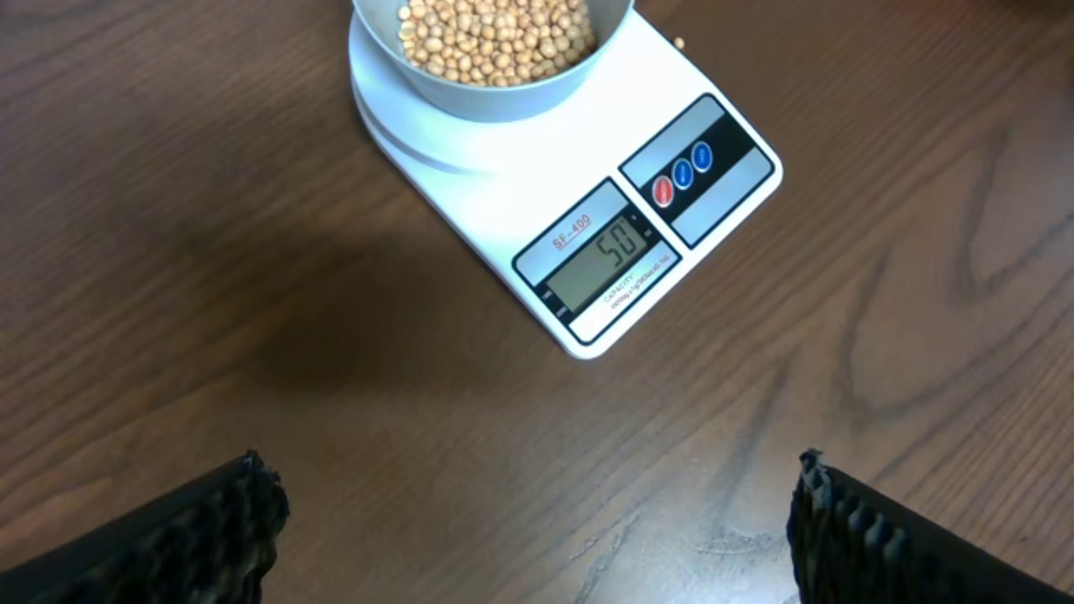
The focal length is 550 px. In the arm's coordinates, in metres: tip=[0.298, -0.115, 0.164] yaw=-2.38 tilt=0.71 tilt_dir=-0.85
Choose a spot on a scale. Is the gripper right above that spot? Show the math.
Scale: at (505, 193)
Where the gripper would land: (525, 462)
Error right in the image: about -0.012 m
Error up in the image: about 0.126 m
Image right, in the arm's axes = (cos(yaw), sin(yaw)) = (cos(-2.38), sin(-2.38)) = (-0.724, -0.690)
Image up, in the arm's axes = (-sin(yaw), cos(yaw)) = (0.690, -0.724)
Move = error right * image right + error up * image up = -0.012 * (-0.724, -0.690) + 0.126 * (0.690, -0.724) = (0.096, -0.083) m
New position = tip + move = (0.298, -0.115) + (0.096, -0.083) = (0.394, -0.198) m
Distance to move = sqrt(0.096^2 + (-0.083)^2) = 0.127 m
Lined up (within 0.02 m)? 0.127 >= 0.02, so no
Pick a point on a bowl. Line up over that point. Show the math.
Bowl: at (489, 104)
Where the gripper would land: (525, 462)
Error right in the image: about -0.019 m
Error up in the image: about 0.145 m
Image right, in the arm's axes = (cos(yaw), sin(yaw)) = (cos(-2.38), sin(-2.38)) = (-0.724, -0.690)
Image up, in the arm's axes = (-sin(yaw), cos(yaw)) = (0.690, -0.724)
Move = error right * image right + error up * image up = -0.019 * (-0.724, -0.690) + 0.145 * (0.690, -0.724) = (0.114, -0.092) m
New position = tip + move = (0.298, -0.115) + (0.114, -0.092) = (0.412, -0.207) m
Distance to move = sqrt(0.114^2 + (-0.092)^2) = 0.146 m
Lined up before the move (within 0.02 m)? 0.146 >= 0.02, so no
